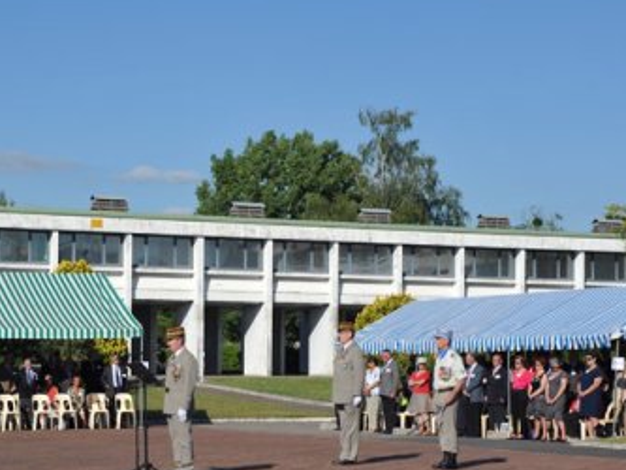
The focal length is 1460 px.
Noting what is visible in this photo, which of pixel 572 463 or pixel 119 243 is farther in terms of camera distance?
pixel 119 243

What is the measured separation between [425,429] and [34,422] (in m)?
9.43

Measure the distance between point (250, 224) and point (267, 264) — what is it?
2.32m

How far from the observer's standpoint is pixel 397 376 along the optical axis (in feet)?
110

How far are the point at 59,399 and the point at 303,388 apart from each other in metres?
26.0

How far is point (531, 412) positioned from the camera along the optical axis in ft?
99.6

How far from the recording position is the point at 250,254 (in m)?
78.6

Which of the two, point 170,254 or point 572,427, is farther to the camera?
point 170,254

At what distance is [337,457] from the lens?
901 inches

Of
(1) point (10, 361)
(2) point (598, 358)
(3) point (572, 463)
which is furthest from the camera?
(1) point (10, 361)

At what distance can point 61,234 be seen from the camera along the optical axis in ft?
243

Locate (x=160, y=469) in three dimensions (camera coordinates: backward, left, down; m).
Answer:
(-20.22, 2.12, 3.26)

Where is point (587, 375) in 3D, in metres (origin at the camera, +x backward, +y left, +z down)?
(-29.79, -5.56, 2.84)

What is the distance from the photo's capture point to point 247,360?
7860 centimetres

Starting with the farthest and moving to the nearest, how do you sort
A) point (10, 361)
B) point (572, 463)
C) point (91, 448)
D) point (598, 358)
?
point (10, 361), point (598, 358), point (91, 448), point (572, 463)

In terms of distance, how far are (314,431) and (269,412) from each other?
11.5 meters

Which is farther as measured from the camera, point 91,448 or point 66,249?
point 66,249

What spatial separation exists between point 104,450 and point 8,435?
6.72 meters

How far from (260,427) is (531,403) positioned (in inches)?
310

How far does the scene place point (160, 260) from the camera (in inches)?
3010

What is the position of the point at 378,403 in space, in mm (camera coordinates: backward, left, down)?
(-33143, -1493, 3818)

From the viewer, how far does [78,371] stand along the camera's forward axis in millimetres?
37518

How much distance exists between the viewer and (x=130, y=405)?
3688cm
